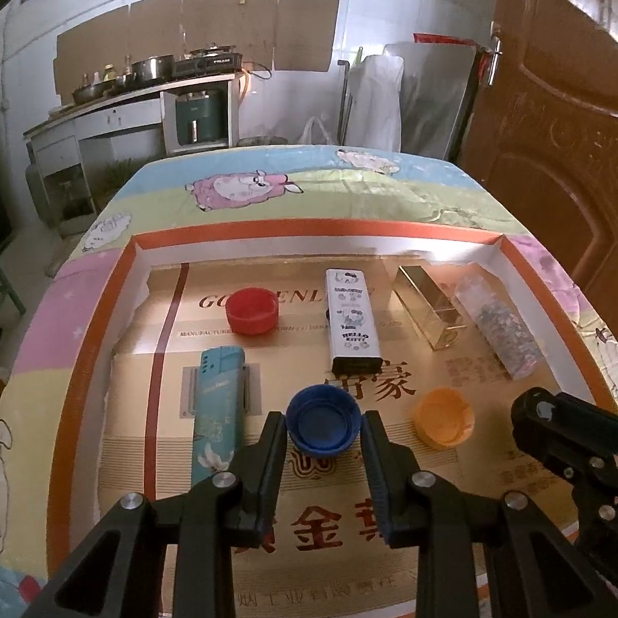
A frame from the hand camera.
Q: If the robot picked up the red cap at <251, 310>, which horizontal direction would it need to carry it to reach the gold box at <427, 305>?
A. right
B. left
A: A
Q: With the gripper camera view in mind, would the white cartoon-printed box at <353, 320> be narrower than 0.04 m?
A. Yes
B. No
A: A
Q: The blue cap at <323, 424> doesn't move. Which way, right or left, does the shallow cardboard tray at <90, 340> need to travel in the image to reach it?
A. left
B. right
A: B
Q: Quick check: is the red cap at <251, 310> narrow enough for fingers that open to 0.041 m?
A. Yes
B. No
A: A
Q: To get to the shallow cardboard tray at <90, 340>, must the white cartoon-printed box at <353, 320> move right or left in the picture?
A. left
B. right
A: A
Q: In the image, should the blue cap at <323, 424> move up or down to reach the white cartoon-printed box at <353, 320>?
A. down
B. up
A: B
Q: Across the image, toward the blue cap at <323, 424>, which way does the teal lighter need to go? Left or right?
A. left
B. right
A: B
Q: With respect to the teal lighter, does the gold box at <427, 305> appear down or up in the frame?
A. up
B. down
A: A
